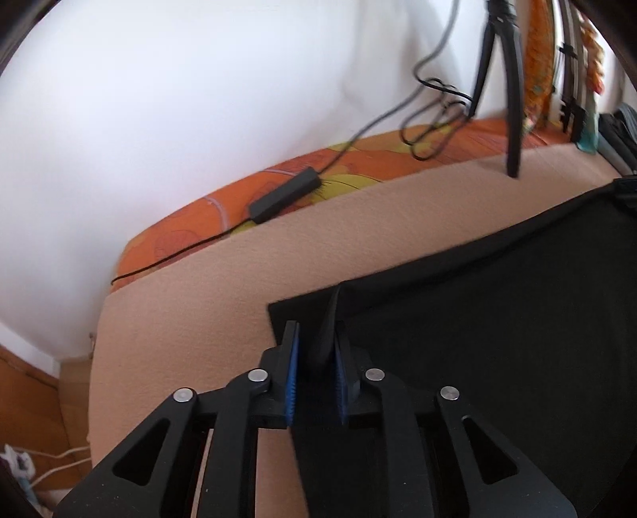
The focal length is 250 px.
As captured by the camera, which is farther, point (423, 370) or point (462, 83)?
point (462, 83)

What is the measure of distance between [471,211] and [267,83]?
8.34 inches

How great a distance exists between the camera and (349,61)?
0.177m

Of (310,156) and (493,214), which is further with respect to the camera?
(310,156)

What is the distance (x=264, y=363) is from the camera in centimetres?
8.6

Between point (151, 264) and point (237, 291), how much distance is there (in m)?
0.137

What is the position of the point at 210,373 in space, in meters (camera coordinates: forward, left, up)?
(0.136, 0.066, -0.070)

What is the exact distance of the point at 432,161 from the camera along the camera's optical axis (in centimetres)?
19.4

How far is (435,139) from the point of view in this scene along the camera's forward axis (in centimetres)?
21.7

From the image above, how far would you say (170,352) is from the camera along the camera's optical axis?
0.152 metres

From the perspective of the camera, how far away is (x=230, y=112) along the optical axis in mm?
199

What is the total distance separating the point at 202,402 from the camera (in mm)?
64

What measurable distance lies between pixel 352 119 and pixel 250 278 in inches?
7.81

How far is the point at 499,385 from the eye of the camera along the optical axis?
85mm

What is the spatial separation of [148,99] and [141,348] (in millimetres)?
235

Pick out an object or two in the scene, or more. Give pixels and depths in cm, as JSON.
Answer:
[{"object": "peach blanket", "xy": [239, 286], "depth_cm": 17.0}, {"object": "black pants", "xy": [497, 339], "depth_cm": 9.8}, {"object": "orange sheet", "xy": [358, 167], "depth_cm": 21.3}]

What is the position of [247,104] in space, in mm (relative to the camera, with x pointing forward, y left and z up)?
(197, 65, 157)

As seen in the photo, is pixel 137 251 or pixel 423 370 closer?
pixel 423 370
